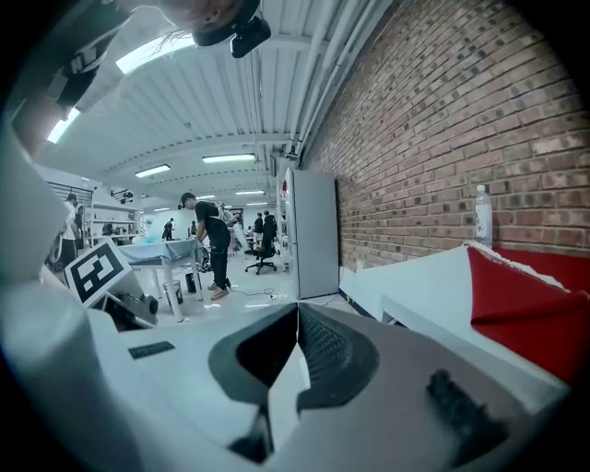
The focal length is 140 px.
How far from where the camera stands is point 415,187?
0.64 m

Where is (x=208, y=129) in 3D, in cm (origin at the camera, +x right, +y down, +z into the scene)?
(-177.4, -212.4, 208.8)

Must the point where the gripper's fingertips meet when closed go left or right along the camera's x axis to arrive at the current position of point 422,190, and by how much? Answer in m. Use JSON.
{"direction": "right", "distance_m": 0.696}

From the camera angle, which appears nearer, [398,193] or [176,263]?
[398,193]

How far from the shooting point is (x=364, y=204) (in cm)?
115.4

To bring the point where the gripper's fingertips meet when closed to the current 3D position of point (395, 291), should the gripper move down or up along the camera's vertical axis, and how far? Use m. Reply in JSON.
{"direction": "down", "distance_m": 0.029}

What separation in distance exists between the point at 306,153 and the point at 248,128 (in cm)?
136.0

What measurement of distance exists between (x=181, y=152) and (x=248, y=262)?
3.12m

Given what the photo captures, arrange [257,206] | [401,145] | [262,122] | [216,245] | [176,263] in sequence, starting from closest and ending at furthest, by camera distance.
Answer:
[401,145], [176,263], [216,245], [262,122], [257,206]

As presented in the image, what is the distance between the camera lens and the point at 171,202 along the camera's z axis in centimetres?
367.8

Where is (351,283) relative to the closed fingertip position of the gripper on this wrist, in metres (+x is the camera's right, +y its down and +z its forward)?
(0.576, 0.450, 1.271)

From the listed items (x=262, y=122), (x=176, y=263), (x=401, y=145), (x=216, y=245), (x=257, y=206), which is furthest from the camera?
(x=257, y=206)

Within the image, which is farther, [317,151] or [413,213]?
[317,151]

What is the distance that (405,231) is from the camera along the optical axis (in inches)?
29.56

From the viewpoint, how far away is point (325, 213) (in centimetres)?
156.3

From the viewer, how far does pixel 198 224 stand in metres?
1.51

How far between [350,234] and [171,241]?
1.77m

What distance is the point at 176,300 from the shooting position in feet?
3.32

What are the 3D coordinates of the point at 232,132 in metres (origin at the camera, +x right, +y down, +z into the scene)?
(-1.352, -2.157, 2.343)

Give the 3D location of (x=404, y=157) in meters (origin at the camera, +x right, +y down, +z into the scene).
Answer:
(0.660, -0.490, 0.672)

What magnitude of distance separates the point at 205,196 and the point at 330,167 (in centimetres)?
413.3

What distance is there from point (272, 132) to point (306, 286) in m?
3.01

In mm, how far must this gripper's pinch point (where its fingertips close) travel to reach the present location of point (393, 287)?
180

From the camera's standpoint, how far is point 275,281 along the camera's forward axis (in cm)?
219.7

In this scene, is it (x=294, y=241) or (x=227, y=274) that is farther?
(x=227, y=274)

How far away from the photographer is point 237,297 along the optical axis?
5.403 feet

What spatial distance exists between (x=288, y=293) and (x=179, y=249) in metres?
1.36
